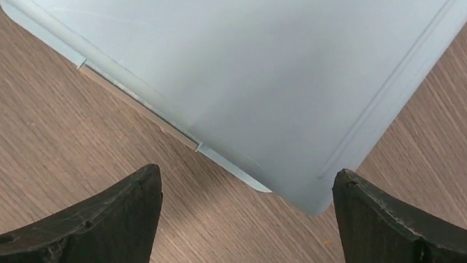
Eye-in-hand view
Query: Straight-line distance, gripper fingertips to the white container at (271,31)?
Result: 6.0 cm.
